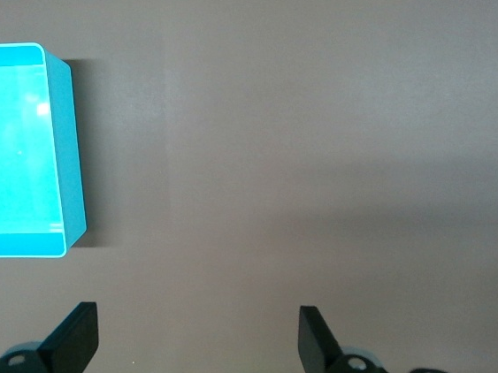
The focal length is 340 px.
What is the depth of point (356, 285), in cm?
63.7
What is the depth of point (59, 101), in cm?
52.9
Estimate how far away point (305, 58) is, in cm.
56.5
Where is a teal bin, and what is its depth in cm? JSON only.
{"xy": [10, 201], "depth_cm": 63.0}
